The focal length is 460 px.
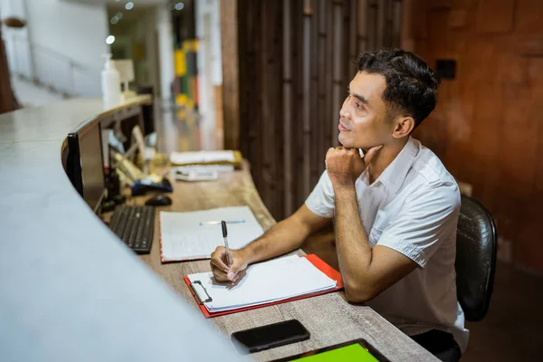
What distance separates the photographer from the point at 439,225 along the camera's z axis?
122 centimetres

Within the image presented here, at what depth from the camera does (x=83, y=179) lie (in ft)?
4.69

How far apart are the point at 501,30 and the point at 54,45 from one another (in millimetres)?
9780

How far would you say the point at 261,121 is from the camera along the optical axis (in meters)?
3.43

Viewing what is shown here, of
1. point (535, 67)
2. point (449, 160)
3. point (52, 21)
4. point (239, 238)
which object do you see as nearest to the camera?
point (239, 238)

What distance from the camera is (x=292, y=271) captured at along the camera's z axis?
4.22ft

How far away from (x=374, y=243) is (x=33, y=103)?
34.0 ft

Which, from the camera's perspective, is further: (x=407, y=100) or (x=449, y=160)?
(x=449, y=160)

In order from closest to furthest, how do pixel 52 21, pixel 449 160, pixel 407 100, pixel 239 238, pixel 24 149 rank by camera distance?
pixel 24 149, pixel 407 100, pixel 239 238, pixel 449 160, pixel 52 21

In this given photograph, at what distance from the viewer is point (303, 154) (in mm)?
3602

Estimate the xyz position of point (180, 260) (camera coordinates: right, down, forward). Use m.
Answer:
(-0.28, 0.24, 1.40)

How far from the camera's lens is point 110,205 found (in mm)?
2043

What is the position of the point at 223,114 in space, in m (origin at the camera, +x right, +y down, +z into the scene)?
(-0.35, -0.49, 3.38)

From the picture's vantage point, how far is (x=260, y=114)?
3418 mm

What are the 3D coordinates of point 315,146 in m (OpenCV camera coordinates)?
(0.34, -0.27, 3.58)

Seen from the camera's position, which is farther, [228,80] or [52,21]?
[52,21]

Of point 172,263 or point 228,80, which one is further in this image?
point 228,80

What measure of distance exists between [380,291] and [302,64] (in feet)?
8.25

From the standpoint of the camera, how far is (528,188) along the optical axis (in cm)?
272

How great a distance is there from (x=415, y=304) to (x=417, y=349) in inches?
18.8

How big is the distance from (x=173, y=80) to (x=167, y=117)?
404cm

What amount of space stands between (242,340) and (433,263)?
2.28 feet

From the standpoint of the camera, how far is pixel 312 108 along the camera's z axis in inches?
137
